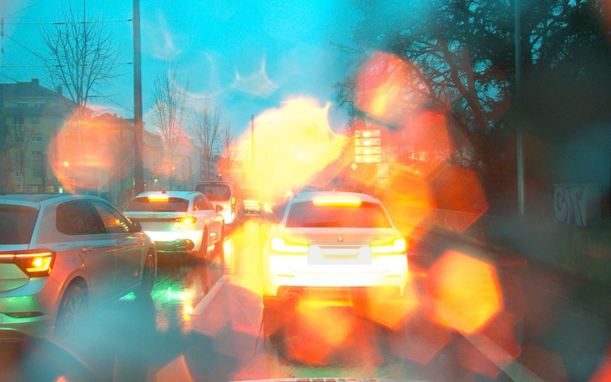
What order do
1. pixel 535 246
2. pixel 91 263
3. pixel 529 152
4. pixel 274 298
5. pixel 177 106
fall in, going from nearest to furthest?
1. pixel 91 263
2. pixel 274 298
3. pixel 535 246
4. pixel 529 152
5. pixel 177 106

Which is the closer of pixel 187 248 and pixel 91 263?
pixel 91 263

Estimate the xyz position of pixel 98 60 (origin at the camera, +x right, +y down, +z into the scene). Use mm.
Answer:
(-6004, -3425, 14565)

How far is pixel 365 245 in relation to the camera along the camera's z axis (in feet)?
19.4

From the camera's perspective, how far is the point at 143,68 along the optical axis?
1919 centimetres

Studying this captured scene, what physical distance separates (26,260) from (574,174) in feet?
41.9

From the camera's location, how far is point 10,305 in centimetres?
423

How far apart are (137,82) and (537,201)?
14.0 metres

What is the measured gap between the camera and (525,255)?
10.6m

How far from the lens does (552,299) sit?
756 cm

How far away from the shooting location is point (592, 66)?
8.26 m

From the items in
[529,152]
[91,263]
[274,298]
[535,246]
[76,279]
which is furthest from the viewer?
[529,152]

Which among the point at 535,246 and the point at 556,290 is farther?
the point at 535,246

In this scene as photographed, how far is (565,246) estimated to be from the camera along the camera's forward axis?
9124mm

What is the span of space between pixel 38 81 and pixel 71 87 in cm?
84

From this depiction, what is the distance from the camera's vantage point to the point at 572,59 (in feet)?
30.1

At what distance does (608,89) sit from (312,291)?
19.5ft

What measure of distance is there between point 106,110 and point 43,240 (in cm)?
1014

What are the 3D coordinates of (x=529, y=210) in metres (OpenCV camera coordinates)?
(6.07, 0.61, 14.28)

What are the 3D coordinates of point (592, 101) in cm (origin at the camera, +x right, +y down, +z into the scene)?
(481, -140, 876)

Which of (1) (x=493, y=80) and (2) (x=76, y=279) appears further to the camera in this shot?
(1) (x=493, y=80)

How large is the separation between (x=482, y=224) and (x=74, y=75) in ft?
36.8

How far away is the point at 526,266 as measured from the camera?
1038cm
